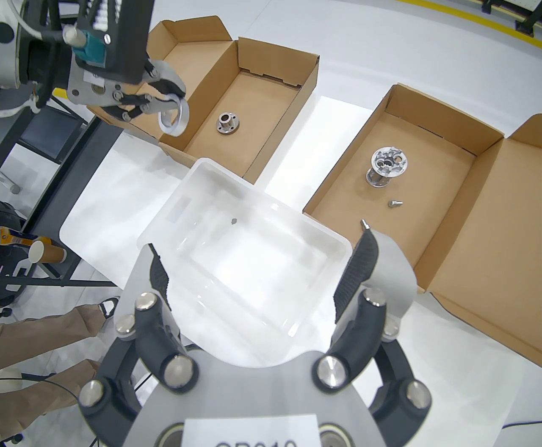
depth of point (131,316): 3 in
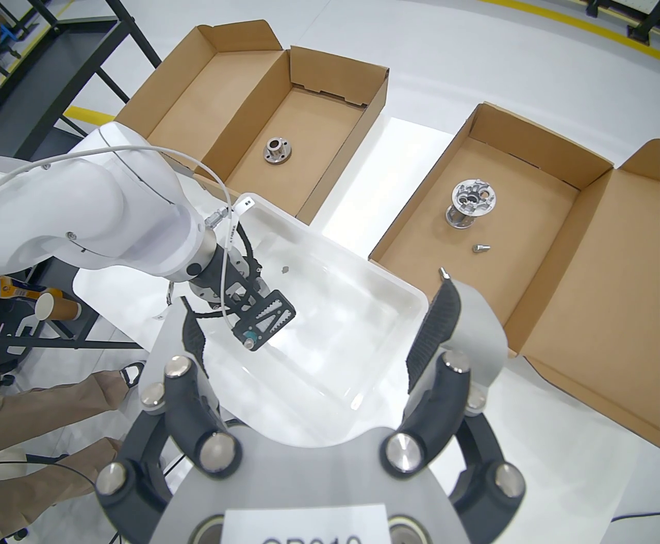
depth of the white tub at (412,296): 12 in
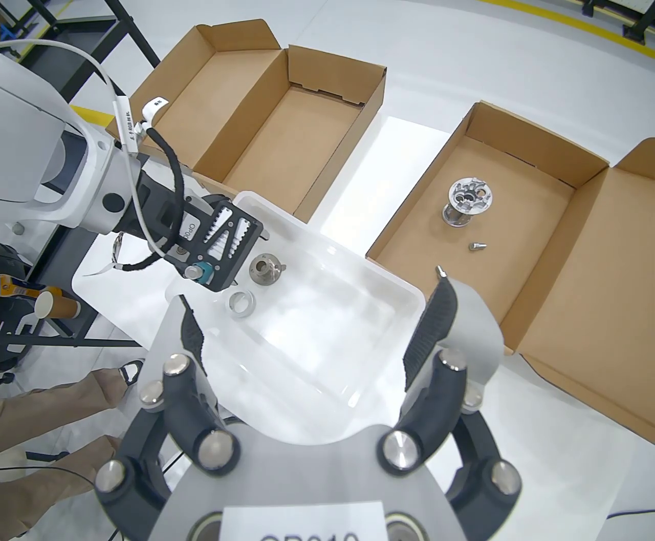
depth of point (504,18): 44 in
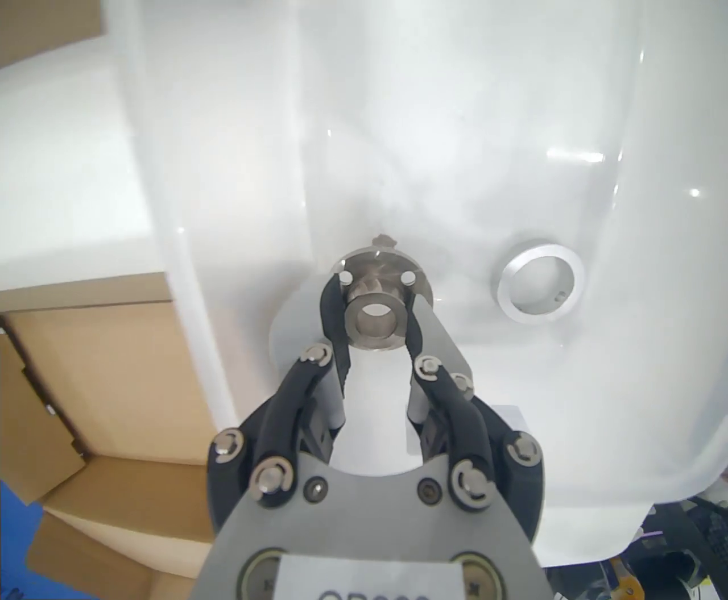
depth of point (183,250): 7 in
